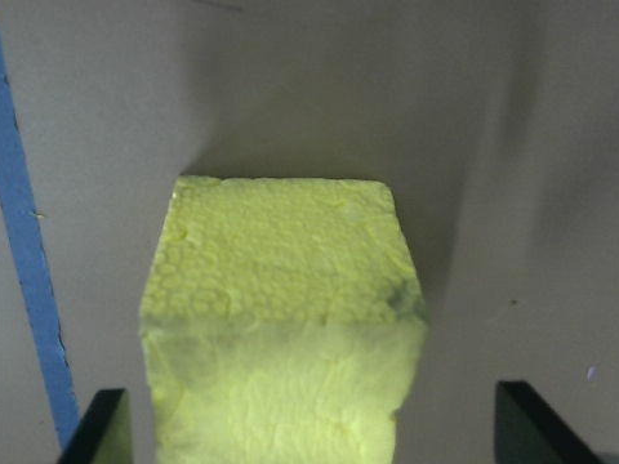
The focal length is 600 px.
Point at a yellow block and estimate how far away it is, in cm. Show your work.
Pixel: (281, 316)
Endpoints: (141, 330), (426, 330)
Span in the image = 426 - 141 = 285 px
Real span ≈ 5.8 cm
Depth = focal length * real span / span in the image = 600 * 5.8 / 285 = 12.2 cm
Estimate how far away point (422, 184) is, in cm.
17.1
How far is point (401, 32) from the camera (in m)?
0.149
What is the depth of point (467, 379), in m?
0.210
